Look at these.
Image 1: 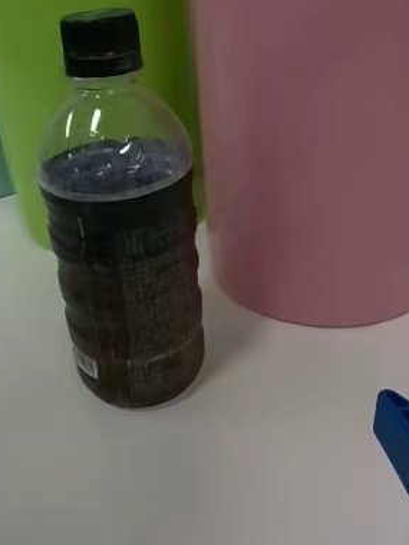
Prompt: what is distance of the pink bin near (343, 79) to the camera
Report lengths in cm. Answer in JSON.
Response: {"estimate_cm": 25.3}

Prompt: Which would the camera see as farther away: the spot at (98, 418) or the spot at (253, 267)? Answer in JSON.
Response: {"estimate": "spot at (253, 267)"}

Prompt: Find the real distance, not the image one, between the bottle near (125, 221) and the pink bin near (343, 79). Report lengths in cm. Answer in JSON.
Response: {"estimate_cm": 11.8}

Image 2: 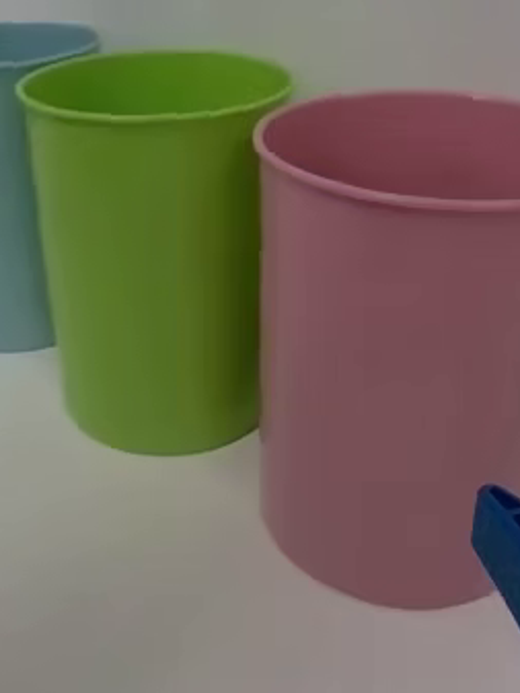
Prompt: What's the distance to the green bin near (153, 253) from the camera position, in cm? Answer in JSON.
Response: {"estimate_cm": 43.6}

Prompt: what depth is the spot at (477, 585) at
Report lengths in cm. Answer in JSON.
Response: {"estimate_cm": 42.5}

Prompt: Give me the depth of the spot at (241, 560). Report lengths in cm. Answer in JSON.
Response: {"estimate_cm": 44.5}

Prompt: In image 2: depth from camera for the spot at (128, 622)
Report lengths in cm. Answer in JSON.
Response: {"estimate_cm": 40.5}

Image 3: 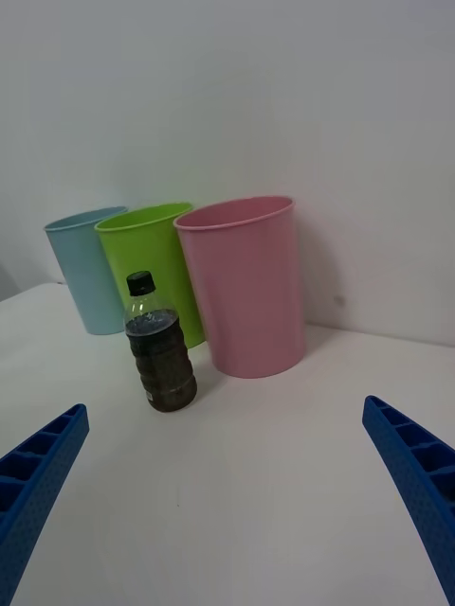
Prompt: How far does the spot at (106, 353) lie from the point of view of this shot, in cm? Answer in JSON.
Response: {"estimate_cm": 66.6}

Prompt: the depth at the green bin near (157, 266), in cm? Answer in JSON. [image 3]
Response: {"estimate_cm": 55.6}

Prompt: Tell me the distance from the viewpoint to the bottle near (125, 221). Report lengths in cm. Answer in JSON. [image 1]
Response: {"estimate_cm": 22.6}

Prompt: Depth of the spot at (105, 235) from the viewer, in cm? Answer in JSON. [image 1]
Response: {"estimate_cm": 22.9}

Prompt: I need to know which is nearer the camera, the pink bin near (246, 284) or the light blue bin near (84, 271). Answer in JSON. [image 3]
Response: {"estimate": "pink bin"}

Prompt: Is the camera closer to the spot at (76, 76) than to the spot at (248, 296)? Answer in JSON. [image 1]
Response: {"estimate": true}

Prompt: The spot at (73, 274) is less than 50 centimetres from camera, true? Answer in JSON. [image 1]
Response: {"estimate": true}

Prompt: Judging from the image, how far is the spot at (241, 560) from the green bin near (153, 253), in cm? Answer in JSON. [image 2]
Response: {"estimate_cm": 17.2}

